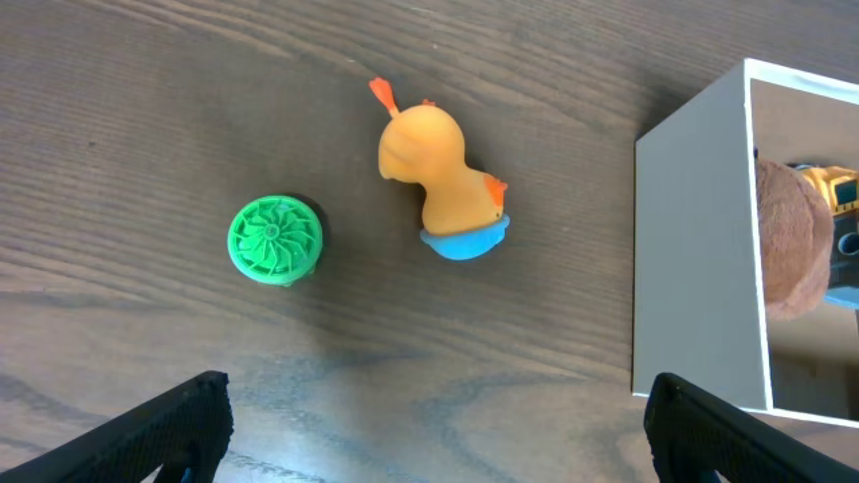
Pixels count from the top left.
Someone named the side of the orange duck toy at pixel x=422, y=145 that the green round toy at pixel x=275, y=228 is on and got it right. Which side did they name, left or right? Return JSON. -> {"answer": "left"}
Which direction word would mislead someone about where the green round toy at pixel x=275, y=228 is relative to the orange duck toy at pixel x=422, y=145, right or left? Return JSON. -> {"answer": "right"}
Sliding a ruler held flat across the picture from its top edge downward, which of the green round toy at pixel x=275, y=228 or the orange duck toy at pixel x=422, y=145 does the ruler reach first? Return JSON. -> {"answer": "the orange duck toy"}
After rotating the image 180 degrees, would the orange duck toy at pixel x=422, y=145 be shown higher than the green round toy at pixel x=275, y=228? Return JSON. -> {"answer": "no"}
